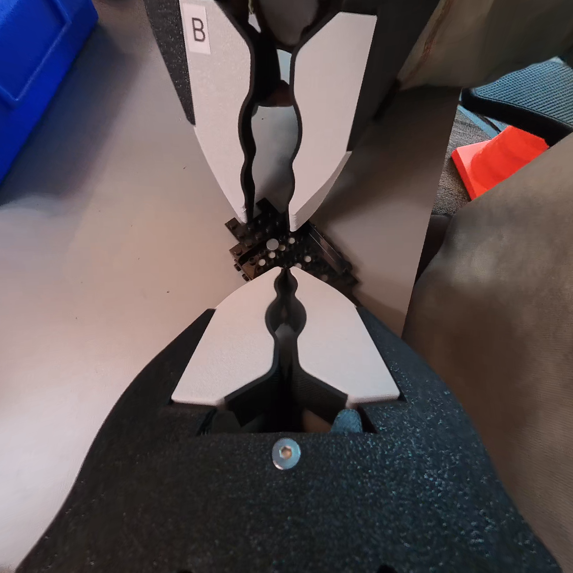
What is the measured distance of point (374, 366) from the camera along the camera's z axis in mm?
72

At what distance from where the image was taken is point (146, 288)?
0.472 ft

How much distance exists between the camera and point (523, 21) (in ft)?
0.50

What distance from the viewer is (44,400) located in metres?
0.12

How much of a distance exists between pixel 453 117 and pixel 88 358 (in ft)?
1.00

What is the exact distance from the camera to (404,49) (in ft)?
0.27

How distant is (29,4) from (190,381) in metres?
0.23

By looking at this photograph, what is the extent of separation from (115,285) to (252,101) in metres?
0.12

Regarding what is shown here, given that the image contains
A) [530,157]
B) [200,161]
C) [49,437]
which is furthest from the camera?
[530,157]

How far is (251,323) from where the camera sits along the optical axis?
0.292ft

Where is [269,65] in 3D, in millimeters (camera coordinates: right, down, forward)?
(-8, -103, 112)

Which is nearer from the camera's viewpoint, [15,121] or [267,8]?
[267,8]

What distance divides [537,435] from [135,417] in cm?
17.1

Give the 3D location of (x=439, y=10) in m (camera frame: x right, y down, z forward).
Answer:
(0.089, -0.161, 0.140)

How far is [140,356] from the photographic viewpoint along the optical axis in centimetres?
13.3

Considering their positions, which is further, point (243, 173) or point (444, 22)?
point (444, 22)

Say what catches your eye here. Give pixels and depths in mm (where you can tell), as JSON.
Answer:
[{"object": "black studded brick assembly", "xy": [294, 252], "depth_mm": 151}, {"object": "red-orange wedge", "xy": [496, 161], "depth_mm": 905}, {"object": "pale table", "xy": [108, 279], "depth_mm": 144}, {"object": "black mesh chair", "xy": [527, 99]}, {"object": "blue bin", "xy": [31, 77], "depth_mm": 145}]

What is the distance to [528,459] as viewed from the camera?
115 millimetres
